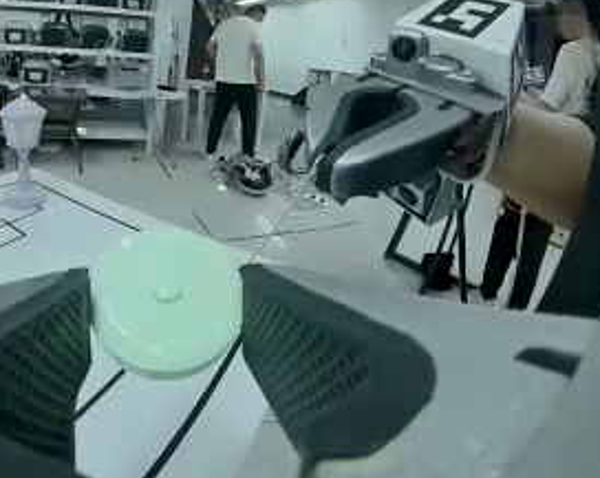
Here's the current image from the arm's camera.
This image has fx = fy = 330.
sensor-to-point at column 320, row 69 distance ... 5.75 m
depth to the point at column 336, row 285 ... 0.11 m
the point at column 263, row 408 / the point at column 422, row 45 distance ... 0.32 m
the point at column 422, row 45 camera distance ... 0.22 m
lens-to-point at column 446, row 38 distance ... 0.22 m
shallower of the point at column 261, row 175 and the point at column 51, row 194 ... the point at column 51, row 194
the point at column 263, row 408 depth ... 0.32 m
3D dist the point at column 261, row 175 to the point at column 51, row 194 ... 2.42 m
